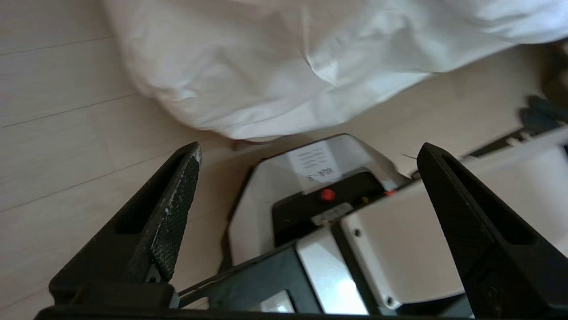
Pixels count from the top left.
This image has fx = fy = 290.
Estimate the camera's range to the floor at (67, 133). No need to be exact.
Approximately 71 cm.
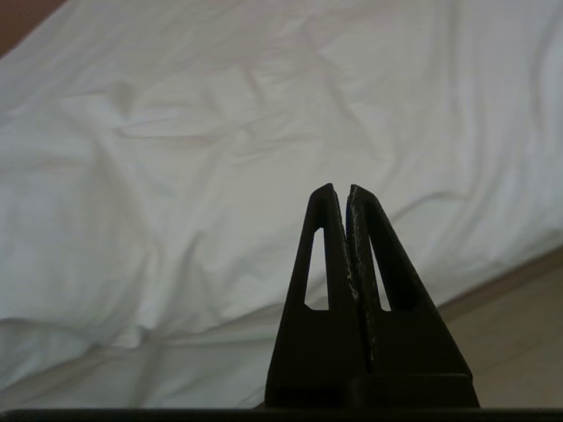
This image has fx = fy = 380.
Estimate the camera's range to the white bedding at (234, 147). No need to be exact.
Approximately 46 cm.
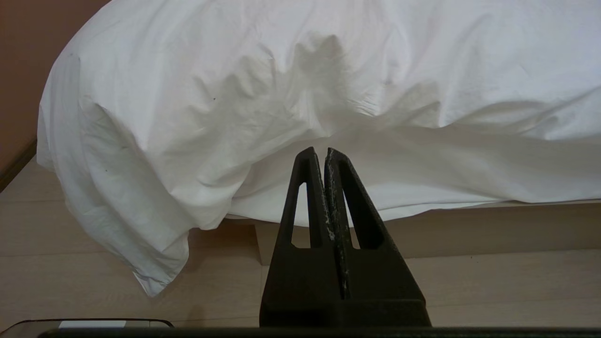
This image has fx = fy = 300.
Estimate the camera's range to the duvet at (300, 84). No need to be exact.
Approximately 33 cm.
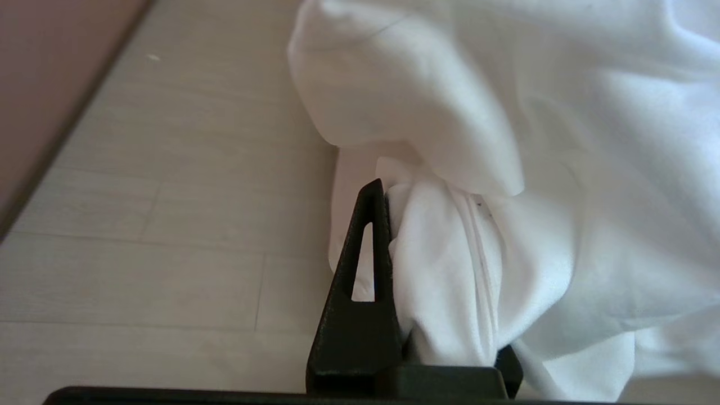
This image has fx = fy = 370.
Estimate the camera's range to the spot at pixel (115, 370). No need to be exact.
Approximately 70 cm.
